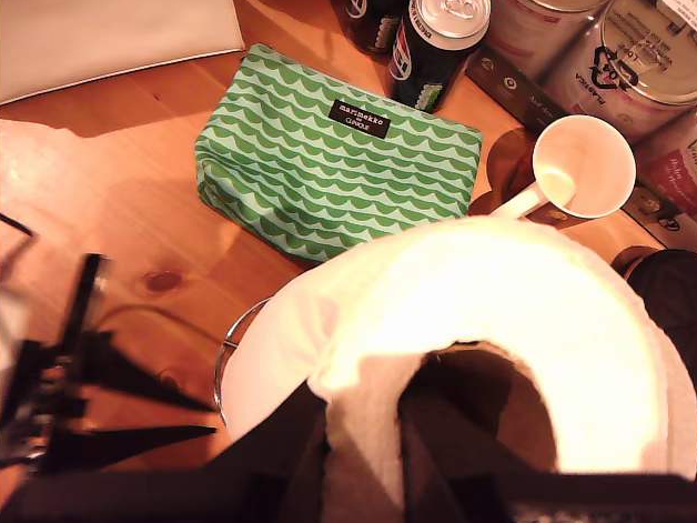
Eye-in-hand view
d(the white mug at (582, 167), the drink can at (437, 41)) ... 17.2 cm
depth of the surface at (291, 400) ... 10.3 cm
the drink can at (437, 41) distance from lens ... 35.9 cm
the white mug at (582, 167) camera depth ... 43.1 cm
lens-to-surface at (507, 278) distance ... 10.9 cm
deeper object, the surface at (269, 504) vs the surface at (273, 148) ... the surface at (273, 148)
